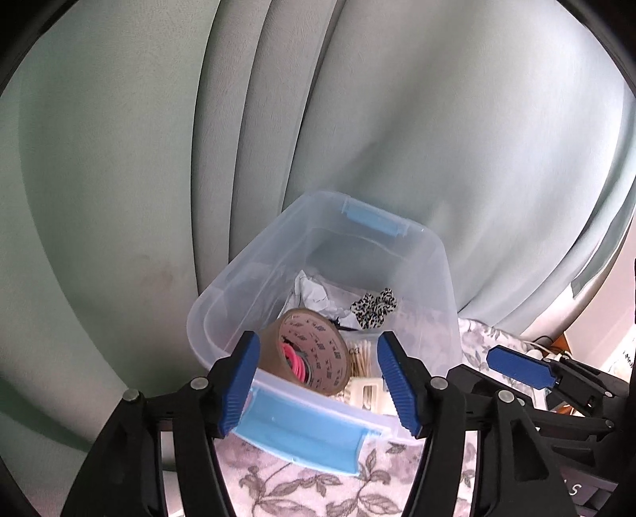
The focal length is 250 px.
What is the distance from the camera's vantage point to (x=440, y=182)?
270mm

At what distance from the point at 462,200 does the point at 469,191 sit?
0.017 meters

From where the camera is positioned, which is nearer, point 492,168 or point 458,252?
point 492,168

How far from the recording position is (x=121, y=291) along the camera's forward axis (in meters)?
0.154

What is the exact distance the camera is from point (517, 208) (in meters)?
0.247

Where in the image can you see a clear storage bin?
[445,278]

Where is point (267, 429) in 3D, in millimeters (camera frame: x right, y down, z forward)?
(-32, 107, 136)

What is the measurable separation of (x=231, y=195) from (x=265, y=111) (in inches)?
3.69

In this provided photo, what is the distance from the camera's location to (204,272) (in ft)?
0.831

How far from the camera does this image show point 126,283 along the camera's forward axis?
6.20 inches

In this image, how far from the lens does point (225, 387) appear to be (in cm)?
7.5

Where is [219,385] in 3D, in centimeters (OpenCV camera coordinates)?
(-3.4, 4.2, 7.6)

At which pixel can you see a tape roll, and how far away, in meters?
(314, 354), 0.233 meters

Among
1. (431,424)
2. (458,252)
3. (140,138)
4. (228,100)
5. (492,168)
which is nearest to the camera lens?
(431,424)

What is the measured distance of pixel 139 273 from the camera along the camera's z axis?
0.168 metres

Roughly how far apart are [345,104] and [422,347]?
28.0 centimetres

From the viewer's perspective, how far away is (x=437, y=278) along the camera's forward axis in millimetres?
254

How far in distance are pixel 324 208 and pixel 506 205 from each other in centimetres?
26.6

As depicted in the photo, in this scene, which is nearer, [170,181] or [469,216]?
[170,181]
